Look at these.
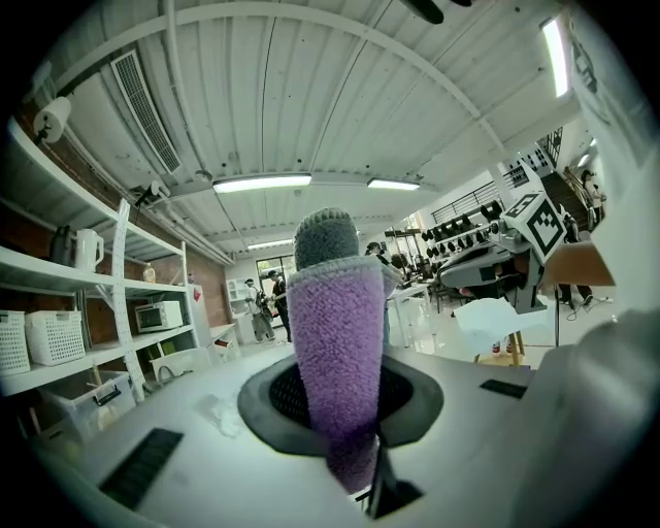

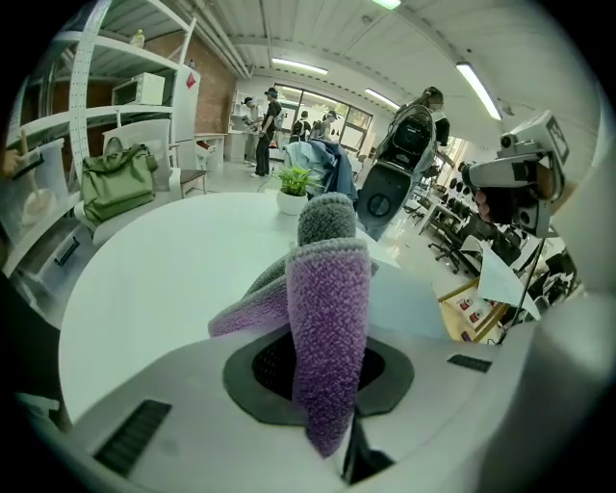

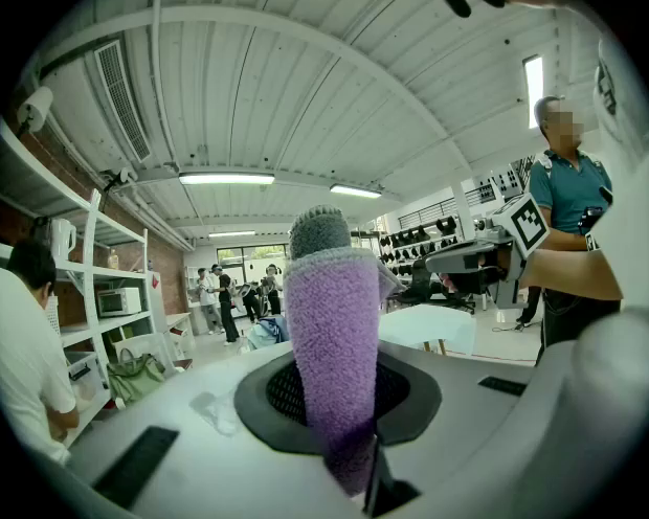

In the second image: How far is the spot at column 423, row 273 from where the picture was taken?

approximately 1.45 metres

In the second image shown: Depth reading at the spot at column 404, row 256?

approximately 1.64 metres

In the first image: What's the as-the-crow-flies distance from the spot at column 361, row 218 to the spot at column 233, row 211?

approximately 3.55 metres

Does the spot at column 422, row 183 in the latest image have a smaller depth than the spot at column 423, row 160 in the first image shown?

no

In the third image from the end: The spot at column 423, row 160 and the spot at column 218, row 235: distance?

approximately 4.77 metres

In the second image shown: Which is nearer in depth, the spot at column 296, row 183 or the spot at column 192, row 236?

the spot at column 192, row 236

